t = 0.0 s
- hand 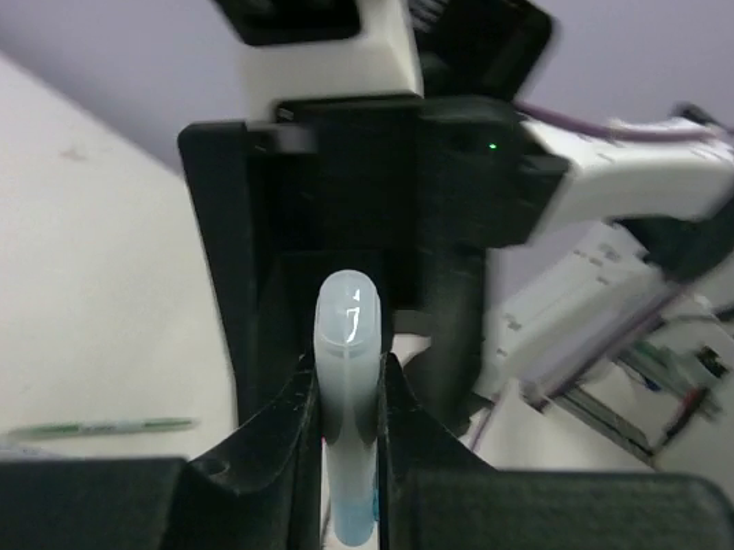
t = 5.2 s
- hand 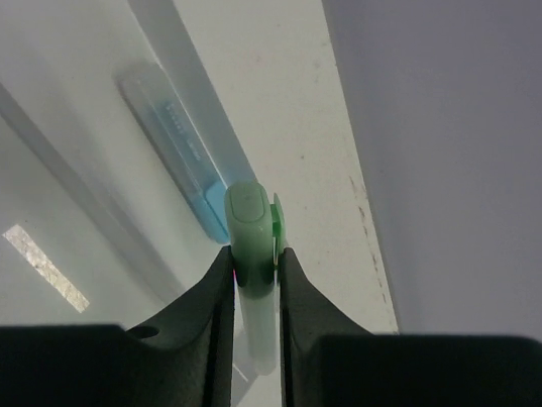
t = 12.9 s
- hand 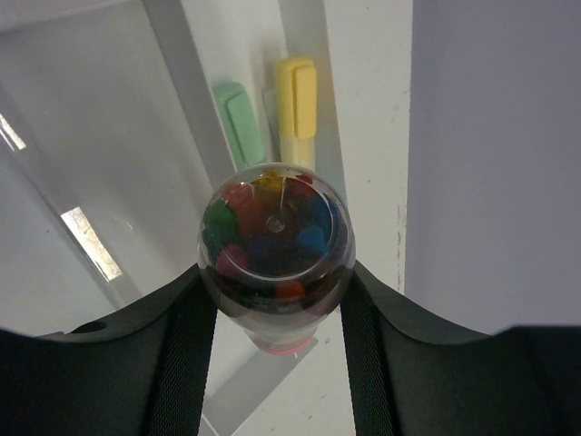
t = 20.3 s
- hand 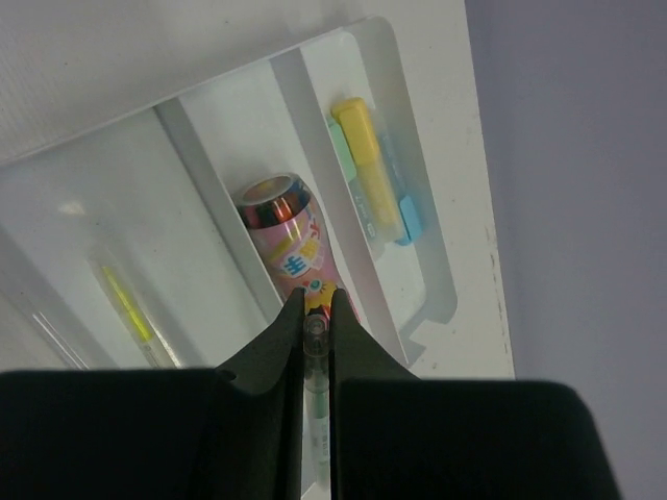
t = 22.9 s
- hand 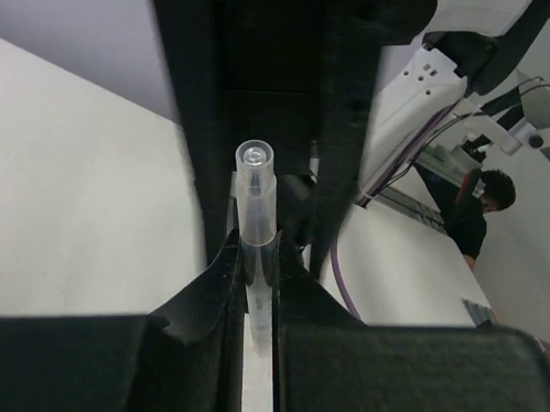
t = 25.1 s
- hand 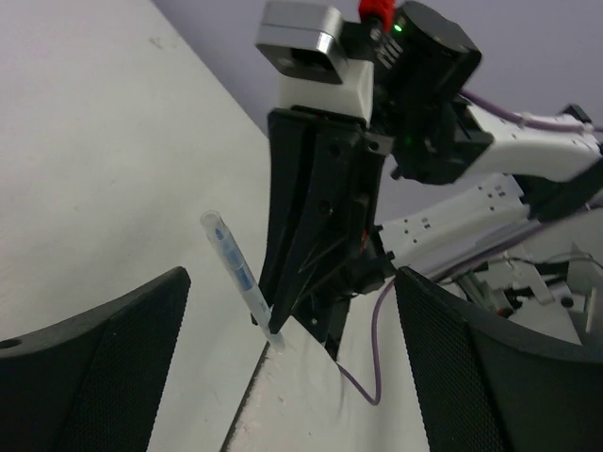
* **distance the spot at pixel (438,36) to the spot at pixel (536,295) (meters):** 0.80
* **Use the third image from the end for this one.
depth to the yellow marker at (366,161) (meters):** 0.30
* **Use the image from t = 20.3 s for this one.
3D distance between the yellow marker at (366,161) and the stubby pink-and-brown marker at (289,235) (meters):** 0.10
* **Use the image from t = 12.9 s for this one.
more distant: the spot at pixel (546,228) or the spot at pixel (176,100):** spot at pixel (546,228)
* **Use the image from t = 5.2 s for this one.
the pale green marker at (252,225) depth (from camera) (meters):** 0.12
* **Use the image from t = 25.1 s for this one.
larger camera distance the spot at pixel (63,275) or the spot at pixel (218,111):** spot at pixel (218,111)
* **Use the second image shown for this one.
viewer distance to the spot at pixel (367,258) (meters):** 0.44
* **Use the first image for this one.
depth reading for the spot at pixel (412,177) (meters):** 0.17
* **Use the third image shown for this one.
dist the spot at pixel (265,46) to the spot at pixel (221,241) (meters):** 0.15
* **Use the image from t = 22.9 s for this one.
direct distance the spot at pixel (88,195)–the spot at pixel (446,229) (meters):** 0.89
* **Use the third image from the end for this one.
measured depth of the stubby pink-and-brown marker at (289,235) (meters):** 0.23
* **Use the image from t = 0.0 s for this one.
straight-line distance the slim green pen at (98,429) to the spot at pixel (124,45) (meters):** 0.54
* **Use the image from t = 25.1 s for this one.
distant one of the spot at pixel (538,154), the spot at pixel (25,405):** spot at pixel (538,154)
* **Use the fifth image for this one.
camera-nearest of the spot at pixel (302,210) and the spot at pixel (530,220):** spot at pixel (302,210)
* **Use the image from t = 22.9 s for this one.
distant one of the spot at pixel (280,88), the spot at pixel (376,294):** spot at pixel (376,294)
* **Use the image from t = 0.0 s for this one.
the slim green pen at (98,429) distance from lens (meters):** 0.42
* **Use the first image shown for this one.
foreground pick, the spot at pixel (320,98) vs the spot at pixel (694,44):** spot at pixel (320,98)
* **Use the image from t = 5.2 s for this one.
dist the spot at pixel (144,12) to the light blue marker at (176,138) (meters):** 0.06
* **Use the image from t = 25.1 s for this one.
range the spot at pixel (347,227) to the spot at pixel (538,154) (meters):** 0.26
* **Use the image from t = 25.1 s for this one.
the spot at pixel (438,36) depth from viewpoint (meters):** 0.23
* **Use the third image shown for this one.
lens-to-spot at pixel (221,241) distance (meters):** 0.10
